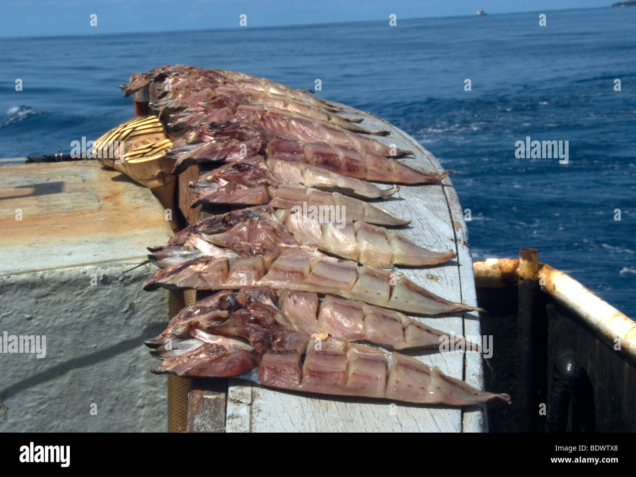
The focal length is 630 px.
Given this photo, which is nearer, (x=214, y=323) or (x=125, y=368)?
(x=214, y=323)

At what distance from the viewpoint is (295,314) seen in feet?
9.78

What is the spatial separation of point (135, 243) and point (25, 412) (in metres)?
1.33

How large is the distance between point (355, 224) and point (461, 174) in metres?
19.4

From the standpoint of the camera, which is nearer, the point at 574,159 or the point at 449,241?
the point at 449,241

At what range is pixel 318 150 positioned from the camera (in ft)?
15.7

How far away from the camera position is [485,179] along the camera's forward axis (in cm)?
2171

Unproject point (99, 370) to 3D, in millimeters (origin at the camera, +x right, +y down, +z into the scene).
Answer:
(-1492, 904, 4334)

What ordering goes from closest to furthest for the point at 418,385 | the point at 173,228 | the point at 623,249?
1. the point at 418,385
2. the point at 173,228
3. the point at 623,249

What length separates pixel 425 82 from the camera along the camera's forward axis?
134 feet

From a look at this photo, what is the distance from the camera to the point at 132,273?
4.13 m

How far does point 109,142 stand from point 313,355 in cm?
445

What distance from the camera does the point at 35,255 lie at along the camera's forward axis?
432cm

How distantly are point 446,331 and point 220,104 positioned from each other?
3.48 metres

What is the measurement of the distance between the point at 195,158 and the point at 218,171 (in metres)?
0.41

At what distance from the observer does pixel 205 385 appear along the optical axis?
2.72 meters

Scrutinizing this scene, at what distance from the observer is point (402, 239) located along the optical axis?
12.3ft

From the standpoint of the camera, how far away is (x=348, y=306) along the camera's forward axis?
9.90ft

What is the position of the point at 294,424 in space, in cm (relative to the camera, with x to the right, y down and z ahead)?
(-10, 74, 253)

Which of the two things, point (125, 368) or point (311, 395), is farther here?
point (125, 368)

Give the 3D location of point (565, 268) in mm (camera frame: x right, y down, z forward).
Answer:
(5996, 732, 15368)

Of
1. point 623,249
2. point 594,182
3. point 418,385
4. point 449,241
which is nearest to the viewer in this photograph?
point 418,385

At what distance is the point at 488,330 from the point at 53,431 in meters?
4.09
